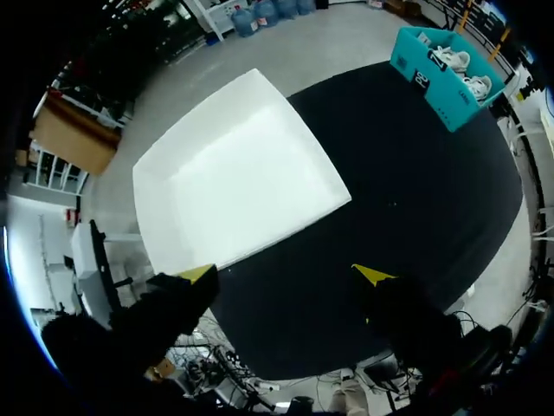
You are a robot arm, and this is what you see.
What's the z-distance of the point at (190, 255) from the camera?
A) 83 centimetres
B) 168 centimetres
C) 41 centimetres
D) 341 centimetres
C)

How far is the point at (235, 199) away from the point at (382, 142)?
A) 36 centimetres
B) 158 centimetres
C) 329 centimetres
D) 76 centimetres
A)

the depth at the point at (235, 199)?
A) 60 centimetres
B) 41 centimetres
B)

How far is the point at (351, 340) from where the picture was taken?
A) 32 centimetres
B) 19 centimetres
A)

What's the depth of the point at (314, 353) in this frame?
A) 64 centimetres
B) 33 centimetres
B)

